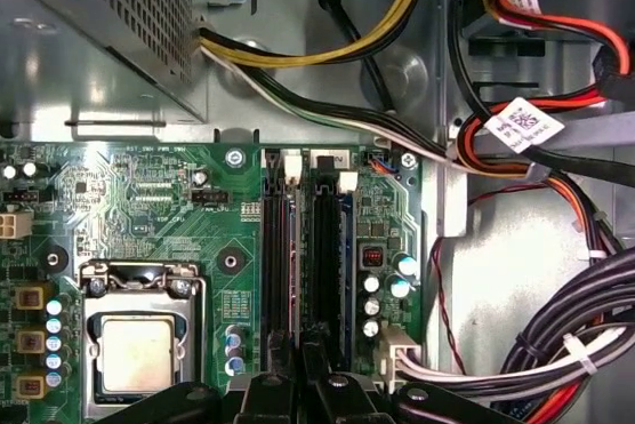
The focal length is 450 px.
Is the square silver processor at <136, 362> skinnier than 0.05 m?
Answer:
Yes.
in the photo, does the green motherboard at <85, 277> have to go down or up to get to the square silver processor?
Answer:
Down.
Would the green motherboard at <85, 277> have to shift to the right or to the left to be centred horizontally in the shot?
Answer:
Right.
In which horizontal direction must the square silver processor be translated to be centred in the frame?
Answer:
Right.
